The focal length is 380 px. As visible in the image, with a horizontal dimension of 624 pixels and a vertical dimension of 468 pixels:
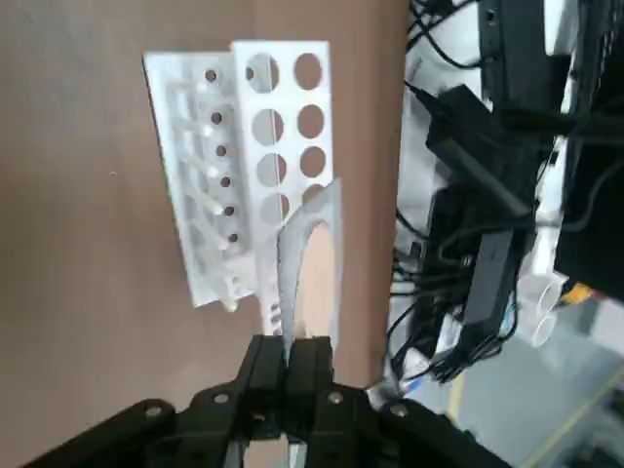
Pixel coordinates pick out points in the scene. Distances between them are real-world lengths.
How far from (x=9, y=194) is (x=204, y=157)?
0.137 metres

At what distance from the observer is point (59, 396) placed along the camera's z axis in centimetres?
32.1

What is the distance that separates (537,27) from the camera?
0.479 m

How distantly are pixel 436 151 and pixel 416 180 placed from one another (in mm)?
61

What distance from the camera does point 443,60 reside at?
1.478 feet

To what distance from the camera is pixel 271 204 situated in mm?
260

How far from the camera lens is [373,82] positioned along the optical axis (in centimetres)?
39.8

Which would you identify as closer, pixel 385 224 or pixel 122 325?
pixel 122 325

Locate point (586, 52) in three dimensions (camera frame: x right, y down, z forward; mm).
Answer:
(436, -299, 600)

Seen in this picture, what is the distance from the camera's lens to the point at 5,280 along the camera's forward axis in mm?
273

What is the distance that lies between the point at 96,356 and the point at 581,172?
2.803 feet

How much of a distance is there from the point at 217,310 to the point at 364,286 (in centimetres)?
19.7

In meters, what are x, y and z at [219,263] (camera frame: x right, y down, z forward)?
(-0.074, 0.020, 0.292)

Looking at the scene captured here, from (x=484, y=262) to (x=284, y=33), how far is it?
0.380 m

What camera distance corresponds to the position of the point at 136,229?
12.30 inches

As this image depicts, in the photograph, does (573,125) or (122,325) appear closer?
(122,325)

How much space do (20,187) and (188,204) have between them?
0.115 meters

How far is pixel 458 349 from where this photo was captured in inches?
23.48

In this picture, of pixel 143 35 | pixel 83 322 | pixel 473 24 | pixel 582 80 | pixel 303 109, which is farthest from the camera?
pixel 582 80

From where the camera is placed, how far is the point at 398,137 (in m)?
0.442

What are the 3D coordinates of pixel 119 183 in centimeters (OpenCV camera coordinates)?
(-15.3, -4.3, 29.4)

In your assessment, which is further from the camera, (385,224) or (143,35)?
(385,224)

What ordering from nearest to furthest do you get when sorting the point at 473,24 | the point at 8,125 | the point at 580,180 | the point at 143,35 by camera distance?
the point at 8,125 < the point at 143,35 < the point at 473,24 < the point at 580,180
